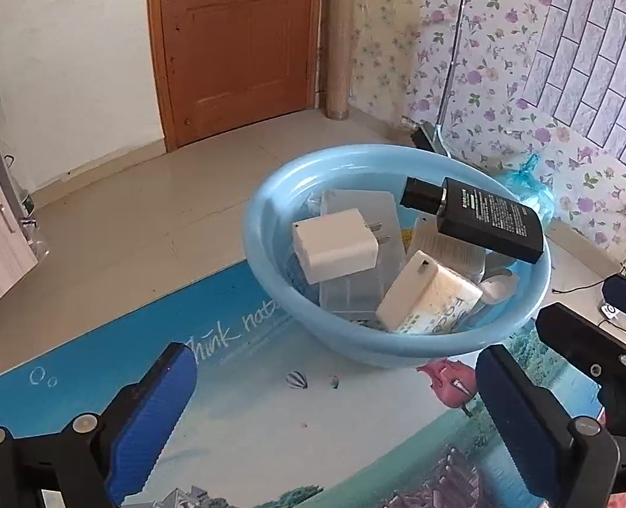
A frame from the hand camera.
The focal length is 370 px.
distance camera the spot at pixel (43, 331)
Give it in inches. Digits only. 35.3
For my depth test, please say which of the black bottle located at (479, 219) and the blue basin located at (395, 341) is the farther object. black bottle
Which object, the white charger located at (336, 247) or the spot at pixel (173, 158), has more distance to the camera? spot at pixel (173, 158)
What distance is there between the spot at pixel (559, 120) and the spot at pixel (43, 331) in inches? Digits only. 73.9
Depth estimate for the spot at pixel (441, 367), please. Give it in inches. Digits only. 11.3
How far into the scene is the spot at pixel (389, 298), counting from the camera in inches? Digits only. 8.2
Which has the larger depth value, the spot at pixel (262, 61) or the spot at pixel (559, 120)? spot at pixel (262, 61)
